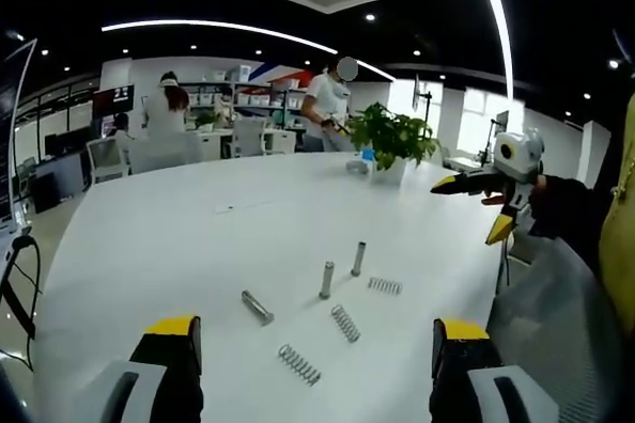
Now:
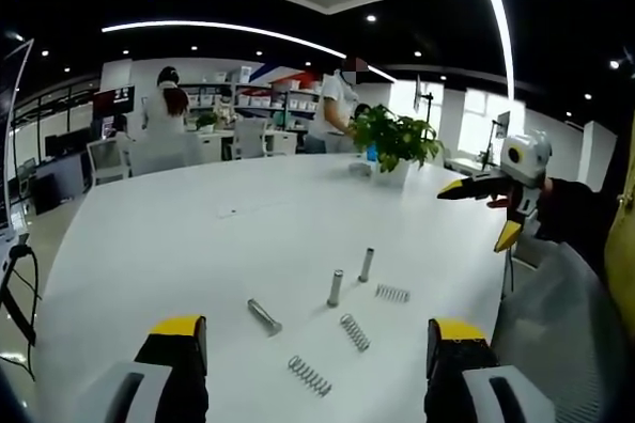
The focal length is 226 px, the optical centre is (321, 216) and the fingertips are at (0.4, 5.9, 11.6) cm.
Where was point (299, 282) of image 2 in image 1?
[292, 275]
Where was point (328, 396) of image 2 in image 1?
[317, 385]
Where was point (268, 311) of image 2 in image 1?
[261, 302]
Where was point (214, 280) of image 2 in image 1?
[210, 274]
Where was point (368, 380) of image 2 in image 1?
[358, 371]
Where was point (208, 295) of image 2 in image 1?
[204, 290]
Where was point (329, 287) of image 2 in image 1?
[321, 280]
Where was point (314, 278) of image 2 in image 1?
[308, 272]
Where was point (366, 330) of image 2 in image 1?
[356, 322]
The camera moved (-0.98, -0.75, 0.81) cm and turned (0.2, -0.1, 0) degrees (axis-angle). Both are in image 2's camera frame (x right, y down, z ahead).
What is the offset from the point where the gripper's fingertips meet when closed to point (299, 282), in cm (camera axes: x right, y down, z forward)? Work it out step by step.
In image 1: (292, 275)
Lens distortion: small
Without the rotation = (292, 275) rotated by (-0.2, 0.1, 0) degrees = (292, 276)
Disparity in x = 292 - 299 = -7 px, too small to triangulate
Estimated depth ≈ 33.2 cm
Right of the camera ≈ -3.4 cm
Down from the camera ≈ 10.1 cm
From the fingertips = (right, down, depth) - fingertips = (-3.4, 10.1, 33.2) - (0.4, 5.9, 11.6) = (-3.8, 4.2, 21.6) cm
If I closed now, would that point be between the fingertips? no
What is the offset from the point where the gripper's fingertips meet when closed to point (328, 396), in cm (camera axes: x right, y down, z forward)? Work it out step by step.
In image 1: (317, 385)
Lens distortion: too large to triangulate
Estimated depth ≈ 17.1 cm
Right of the camera ≈ 0.7 cm
Down from the camera ≈ 17.9 cm
From the fingertips = (right, down, depth) - fingertips = (0.7, 17.9, 17.1) - (0.4, 5.9, 11.6) = (0.3, 12.0, 5.5) cm
If I closed now, would that point be between the fingertips? no
